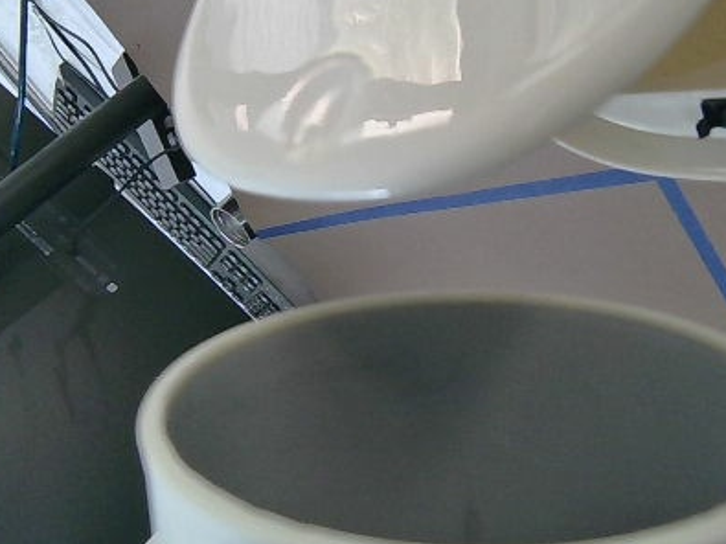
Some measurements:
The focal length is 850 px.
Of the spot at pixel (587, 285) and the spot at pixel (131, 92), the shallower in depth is the spot at pixel (587, 285).
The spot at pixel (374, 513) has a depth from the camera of 14.3 centimetres.
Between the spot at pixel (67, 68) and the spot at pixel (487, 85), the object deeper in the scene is the spot at pixel (67, 68).
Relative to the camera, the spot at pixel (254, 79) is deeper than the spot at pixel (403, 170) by 2.5 centimetres.
